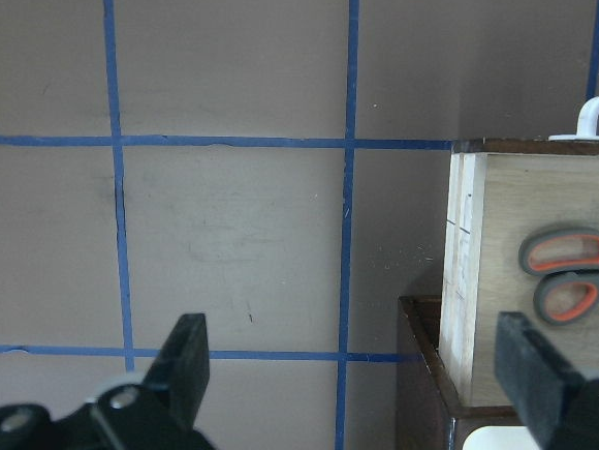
The gap from the gripper tips to the handle located at (588, 121) is around 0.371 m.
